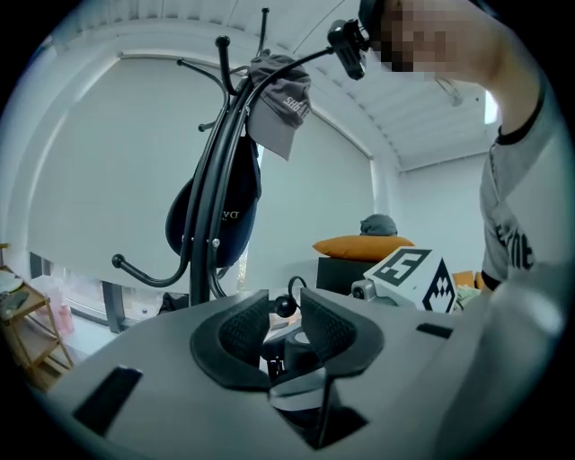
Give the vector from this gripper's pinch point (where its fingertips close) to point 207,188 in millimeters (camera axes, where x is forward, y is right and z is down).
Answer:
(65, -122, -110)

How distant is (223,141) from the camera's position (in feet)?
0.612

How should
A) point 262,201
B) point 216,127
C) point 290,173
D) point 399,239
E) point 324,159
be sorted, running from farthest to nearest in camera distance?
1. point 324,159
2. point 290,173
3. point 262,201
4. point 399,239
5. point 216,127

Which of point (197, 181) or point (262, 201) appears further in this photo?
point (262, 201)

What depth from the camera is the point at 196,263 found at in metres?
0.161

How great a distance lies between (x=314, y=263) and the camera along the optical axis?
1131 mm

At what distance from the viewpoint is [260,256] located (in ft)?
2.876

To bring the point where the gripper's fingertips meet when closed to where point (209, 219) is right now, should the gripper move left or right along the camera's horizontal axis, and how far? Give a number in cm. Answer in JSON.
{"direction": "left", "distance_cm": 11.4}

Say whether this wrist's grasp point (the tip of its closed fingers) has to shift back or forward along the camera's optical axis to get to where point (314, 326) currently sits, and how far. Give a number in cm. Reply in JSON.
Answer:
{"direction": "back", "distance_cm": 2.1}

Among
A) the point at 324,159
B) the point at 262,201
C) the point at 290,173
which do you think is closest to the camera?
the point at 262,201

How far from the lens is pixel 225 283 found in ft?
2.447

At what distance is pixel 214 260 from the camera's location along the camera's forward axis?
167 millimetres

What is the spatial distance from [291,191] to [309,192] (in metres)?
0.193

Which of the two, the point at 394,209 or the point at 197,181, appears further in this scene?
the point at 394,209

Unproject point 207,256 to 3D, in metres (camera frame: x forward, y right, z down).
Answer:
(0.164, -0.104, 0.039)

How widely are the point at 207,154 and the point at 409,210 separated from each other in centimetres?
338.4

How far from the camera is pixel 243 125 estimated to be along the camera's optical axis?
0.200m

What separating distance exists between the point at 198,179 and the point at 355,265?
692 millimetres

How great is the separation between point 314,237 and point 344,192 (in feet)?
2.319

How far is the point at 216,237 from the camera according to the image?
0.172 m

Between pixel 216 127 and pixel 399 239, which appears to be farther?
pixel 399 239

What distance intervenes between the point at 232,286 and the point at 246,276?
0.109 metres

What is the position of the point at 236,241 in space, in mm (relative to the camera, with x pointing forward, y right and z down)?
(213, -81, 23)

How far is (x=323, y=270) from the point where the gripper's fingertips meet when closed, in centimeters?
72.0

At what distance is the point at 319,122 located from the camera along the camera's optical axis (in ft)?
4.397

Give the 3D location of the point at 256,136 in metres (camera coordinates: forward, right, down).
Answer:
(0.226, -0.057, -0.174)

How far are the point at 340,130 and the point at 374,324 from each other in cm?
214.3
